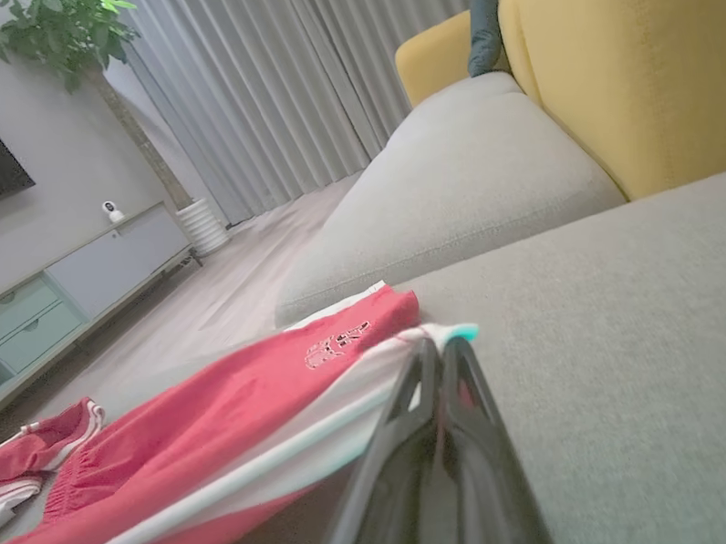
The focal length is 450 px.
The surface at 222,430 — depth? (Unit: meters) 0.28 m.
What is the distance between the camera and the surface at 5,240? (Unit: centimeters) 263 cm.
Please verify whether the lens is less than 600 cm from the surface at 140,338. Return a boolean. True
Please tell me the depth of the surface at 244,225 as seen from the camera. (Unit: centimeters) 417 cm.
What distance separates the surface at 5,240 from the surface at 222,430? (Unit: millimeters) 2953 mm.
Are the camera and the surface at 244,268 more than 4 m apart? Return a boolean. False
